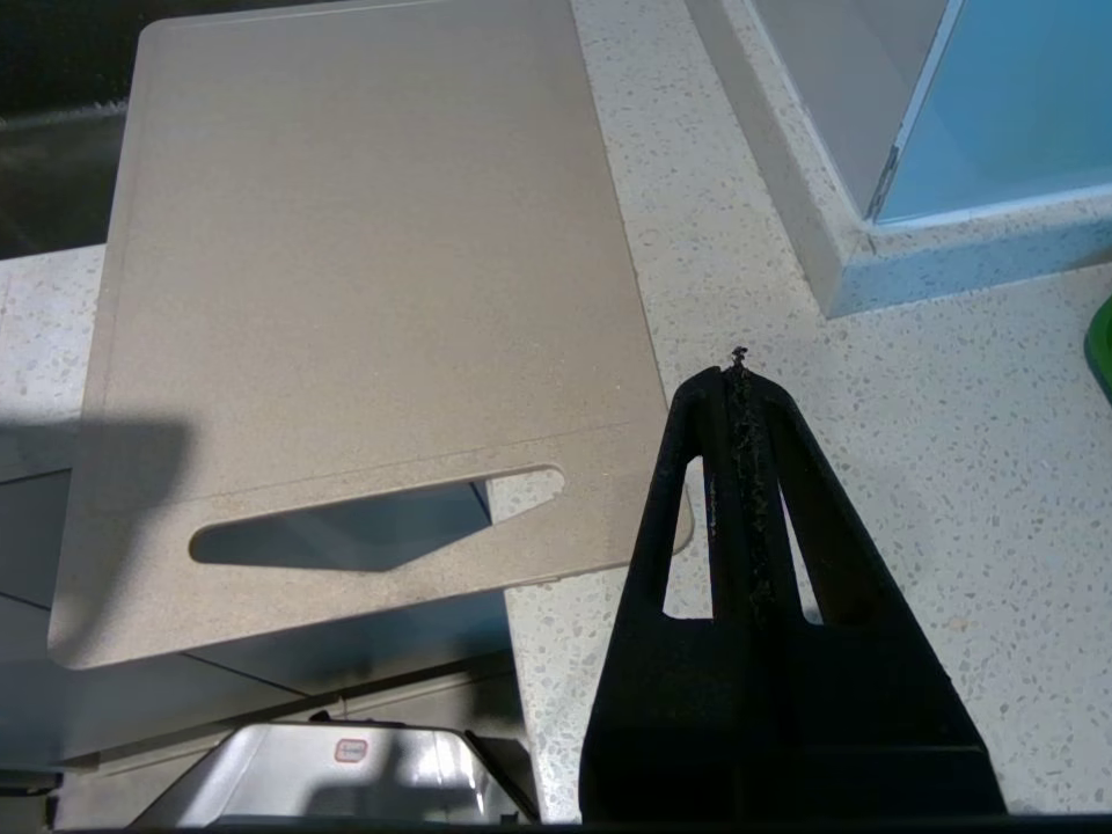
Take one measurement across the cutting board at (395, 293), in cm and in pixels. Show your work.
Physical span ≈ 24.0 cm
Edges: (90, 352), (628, 248)
Span in pixels = √((628 - 90)² + (352 - 248)²) = 548 px
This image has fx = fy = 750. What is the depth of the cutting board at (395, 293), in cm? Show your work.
Distance = focal length × physical span / span in pixels = 750 × 24.0 / 548 = 32.8 cm
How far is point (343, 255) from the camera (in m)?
0.347
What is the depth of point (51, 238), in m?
0.628
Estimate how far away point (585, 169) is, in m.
0.367
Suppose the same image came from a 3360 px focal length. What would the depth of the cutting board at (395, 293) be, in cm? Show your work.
Distance = focal length × physical span / span in pixels = 3360 × 24.0 / 548 = 147.2 cm
